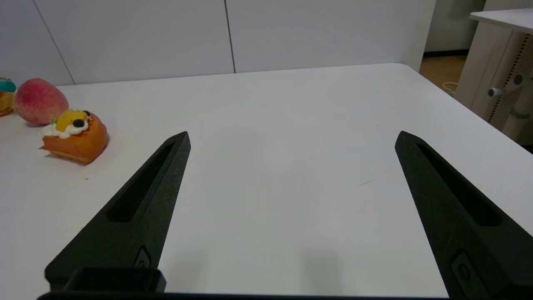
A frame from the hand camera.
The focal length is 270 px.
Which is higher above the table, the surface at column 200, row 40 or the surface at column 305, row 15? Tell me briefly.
The surface at column 305, row 15 is higher.
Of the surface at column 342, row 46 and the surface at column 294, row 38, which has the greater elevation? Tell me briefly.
It's the surface at column 294, row 38.
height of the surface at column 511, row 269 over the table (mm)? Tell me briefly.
It's 148 millimeters up.
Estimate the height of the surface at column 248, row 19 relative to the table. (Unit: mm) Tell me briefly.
Its height is 113 millimeters.
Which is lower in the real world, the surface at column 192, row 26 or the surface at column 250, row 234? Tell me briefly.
The surface at column 250, row 234 is lower.
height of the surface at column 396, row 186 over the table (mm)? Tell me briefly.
It's 0 millimeters up.
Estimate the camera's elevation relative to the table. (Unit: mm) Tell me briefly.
It's 209 millimeters up.
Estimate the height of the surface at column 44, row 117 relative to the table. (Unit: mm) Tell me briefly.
It's 18 millimeters up.
